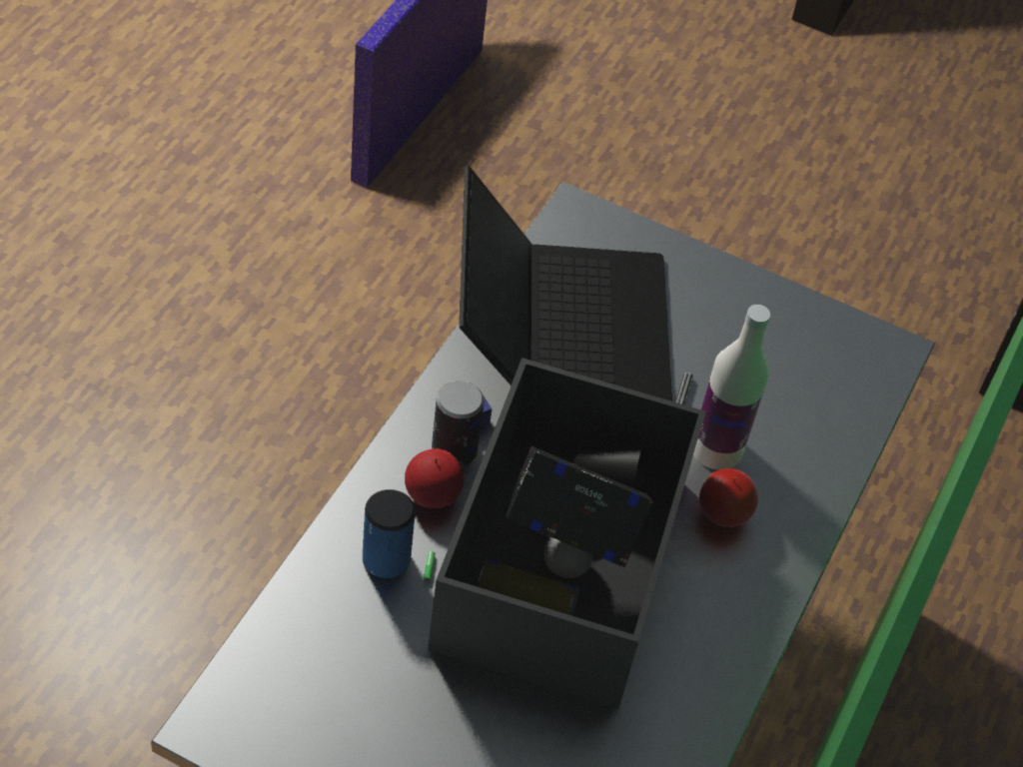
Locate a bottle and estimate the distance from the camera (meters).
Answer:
(734,394), 2.464 meters

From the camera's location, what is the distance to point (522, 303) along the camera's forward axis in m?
2.71

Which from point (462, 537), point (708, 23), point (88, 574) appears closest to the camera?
point (462, 537)

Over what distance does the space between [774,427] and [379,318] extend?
115.3 centimetres

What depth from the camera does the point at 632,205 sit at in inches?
151.69

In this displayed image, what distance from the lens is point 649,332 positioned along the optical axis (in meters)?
2.73

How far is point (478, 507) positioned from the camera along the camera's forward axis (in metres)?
2.39

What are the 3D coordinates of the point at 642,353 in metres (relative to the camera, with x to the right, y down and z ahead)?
(0.196, -0.045, 2.705)

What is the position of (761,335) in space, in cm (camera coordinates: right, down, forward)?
(33.2, -6.4, 240.4)

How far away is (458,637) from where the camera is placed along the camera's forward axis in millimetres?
2322

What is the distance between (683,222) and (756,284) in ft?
3.35

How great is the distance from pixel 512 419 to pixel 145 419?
1107 millimetres

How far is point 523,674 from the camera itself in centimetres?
234.3

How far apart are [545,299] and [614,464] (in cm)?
38.5

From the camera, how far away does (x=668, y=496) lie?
255.6cm

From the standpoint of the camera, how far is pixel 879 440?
8.723 feet

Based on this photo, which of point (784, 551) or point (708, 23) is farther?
point (708, 23)

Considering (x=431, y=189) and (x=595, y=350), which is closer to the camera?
(x=595, y=350)

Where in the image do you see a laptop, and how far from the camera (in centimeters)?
[560,302], 275.3 centimeters
